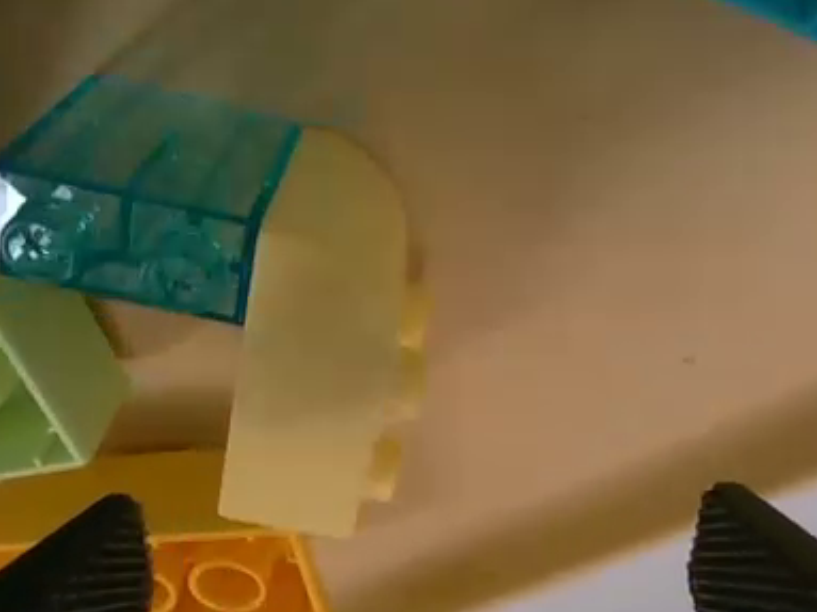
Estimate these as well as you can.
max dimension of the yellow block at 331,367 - 5.5 centimeters
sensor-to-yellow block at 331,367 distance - 10.3 centimeters
